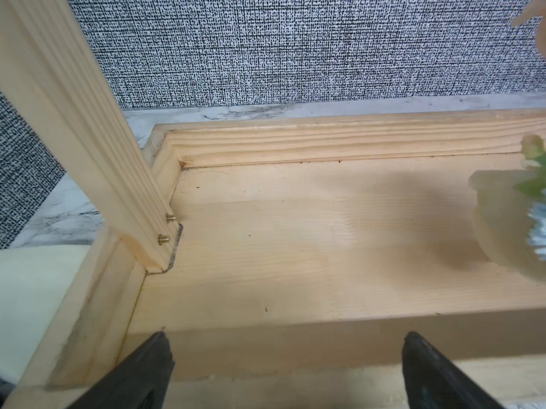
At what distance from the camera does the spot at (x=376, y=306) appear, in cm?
16.8 cm.
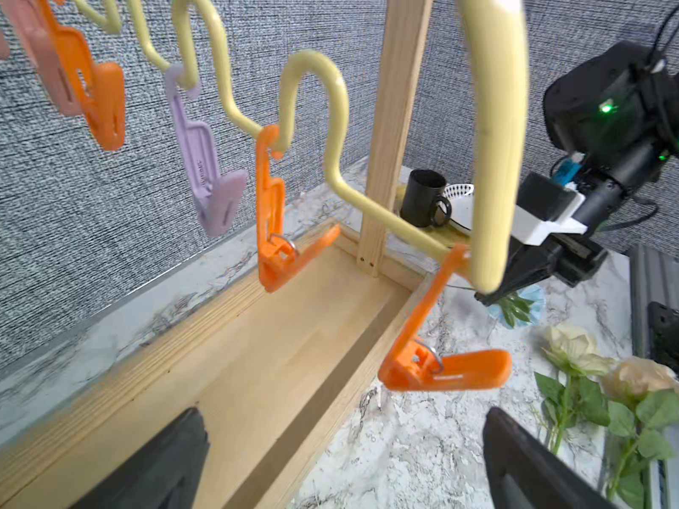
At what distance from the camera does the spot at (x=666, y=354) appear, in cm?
45.4 cm.
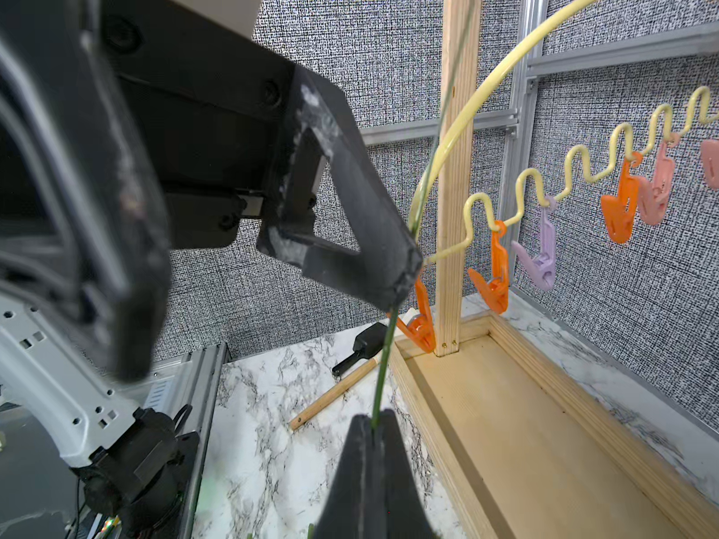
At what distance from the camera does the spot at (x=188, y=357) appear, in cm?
69.9 cm.
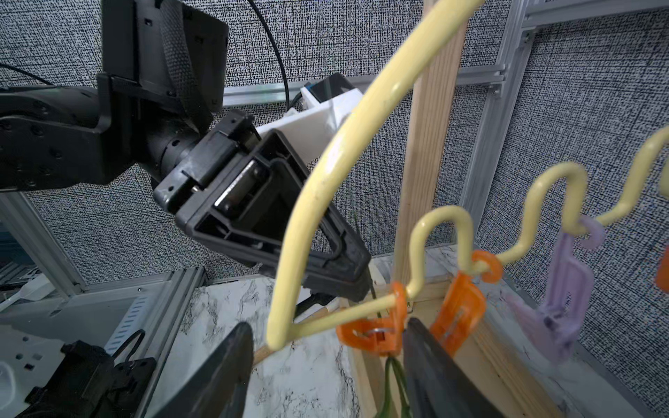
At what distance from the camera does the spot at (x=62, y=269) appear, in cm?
55.8 cm.
